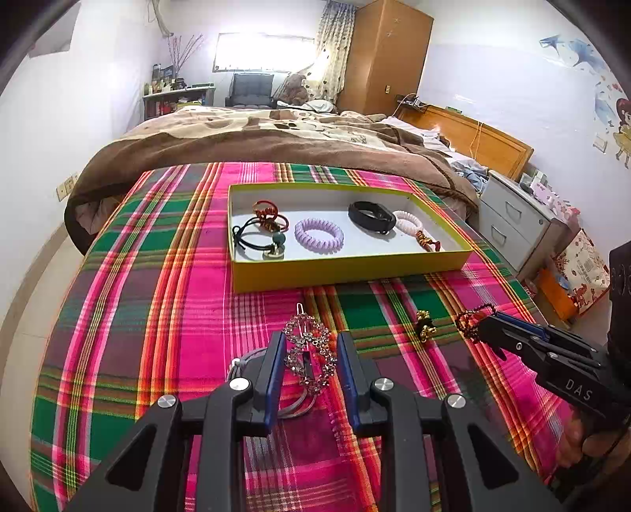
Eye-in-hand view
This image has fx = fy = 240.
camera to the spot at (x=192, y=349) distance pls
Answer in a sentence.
The spot at (x=192, y=349) has a depth from the camera of 15.0 centimetres.

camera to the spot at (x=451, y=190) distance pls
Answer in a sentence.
The spot at (x=451, y=190) has a depth from the camera of 85.3 centimetres.

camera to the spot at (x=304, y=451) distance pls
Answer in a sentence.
The spot at (x=304, y=451) has a depth from the camera of 11.4 centimetres.

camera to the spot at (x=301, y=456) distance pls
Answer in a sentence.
The spot at (x=301, y=456) has a depth from the camera of 11.2 centimetres.

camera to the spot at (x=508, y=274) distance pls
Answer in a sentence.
The spot at (x=508, y=274) has a depth from the camera of 30.0 centimetres.

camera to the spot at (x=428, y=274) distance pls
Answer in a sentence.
The spot at (x=428, y=274) has a depth from the camera of 25.7 centimetres.

